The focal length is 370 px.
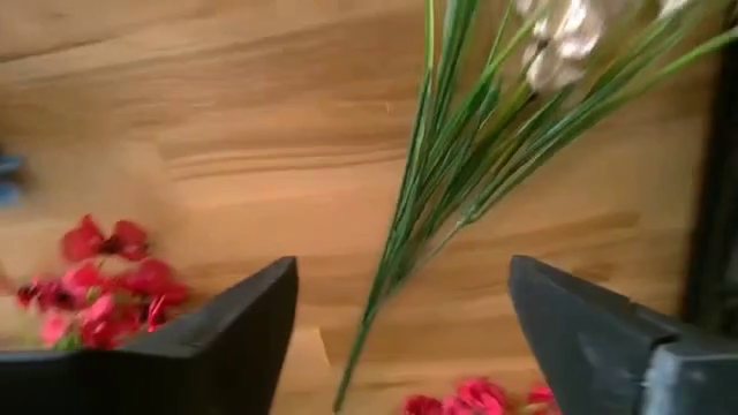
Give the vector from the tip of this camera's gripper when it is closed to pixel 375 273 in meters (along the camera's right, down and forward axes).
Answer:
(-0.011, 0.018, 0.103)

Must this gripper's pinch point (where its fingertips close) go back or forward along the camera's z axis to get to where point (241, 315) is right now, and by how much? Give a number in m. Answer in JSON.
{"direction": "back", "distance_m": 0.040}

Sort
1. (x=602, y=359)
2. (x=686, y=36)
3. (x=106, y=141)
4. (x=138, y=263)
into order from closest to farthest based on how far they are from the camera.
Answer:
(x=602, y=359) < (x=686, y=36) < (x=106, y=141) < (x=138, y=263)

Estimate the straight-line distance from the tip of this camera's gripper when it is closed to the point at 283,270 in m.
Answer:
0.04

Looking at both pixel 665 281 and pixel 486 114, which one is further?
pixel 665 281

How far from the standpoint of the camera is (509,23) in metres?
0.15

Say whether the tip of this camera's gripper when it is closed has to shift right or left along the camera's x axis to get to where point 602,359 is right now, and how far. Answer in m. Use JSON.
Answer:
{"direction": "right", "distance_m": 0.032}

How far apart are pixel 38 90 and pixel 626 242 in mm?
308

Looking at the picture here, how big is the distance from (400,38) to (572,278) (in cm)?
12.1

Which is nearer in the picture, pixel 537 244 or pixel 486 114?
pixel 486 114

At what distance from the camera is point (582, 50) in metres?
0.16

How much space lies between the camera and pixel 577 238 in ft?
0.63

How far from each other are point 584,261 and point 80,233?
258 mm

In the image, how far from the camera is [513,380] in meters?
0.23

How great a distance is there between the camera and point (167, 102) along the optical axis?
0.18m

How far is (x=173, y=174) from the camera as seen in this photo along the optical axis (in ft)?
0.65

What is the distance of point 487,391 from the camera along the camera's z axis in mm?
233

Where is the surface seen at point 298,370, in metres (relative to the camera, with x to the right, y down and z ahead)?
(-0.052, 0.108, 0.249)

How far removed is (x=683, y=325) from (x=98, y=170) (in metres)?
0.25

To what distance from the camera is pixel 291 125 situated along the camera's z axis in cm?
18.1

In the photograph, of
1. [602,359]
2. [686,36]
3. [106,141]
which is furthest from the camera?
[106,141]

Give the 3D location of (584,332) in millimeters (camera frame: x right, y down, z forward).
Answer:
(42, 25, 75)

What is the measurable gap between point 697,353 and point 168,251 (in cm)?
23.7

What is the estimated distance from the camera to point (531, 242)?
0.20m

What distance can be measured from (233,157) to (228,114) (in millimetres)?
22

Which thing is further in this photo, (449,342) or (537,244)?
(449,342)

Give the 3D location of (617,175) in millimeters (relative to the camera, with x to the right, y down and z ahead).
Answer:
(115, -16, 176)
